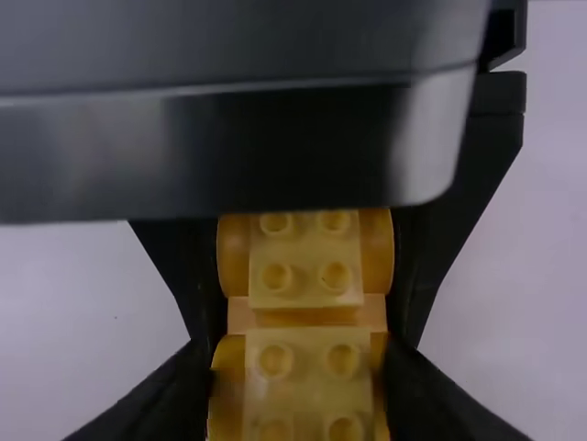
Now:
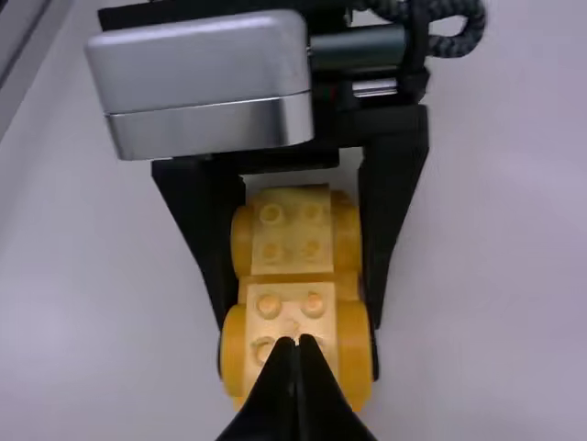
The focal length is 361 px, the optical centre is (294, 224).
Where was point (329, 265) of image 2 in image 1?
[359, 295]
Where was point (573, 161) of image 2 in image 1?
out of view
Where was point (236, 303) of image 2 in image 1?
[225, 334]
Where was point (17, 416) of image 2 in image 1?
out of view
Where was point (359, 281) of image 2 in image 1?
[390, 304]
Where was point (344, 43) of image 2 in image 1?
moved
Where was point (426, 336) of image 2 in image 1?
[463, 363]
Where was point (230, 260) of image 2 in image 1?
[218, 279]
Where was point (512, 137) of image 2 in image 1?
[565, 105]
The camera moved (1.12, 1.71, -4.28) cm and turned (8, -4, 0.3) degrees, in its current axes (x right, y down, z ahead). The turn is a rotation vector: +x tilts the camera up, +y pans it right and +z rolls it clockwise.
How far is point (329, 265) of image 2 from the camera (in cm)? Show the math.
In image 1: (359, 295)
Lens distortion: small
With the camera's turn undone = (359, 295) rotated by (-8, 4, -0.3) degrees = (389, 350)
Shift in y = 350 - 265 = 85 px
Pixels from centre = 350 - 224 = 126 px
Depth = (focal length * move down - pixels from centre * move ahead) / shift = (361 * 1.71 - 126 * (-4.28)) / 85 = (617.31 - (-539.28)) / 85 = 1156.59 / 85 = 13.6 cm
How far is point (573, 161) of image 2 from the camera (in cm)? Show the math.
In image 1: out of view, so can't triangulate
Depth ~ 19.1 cm
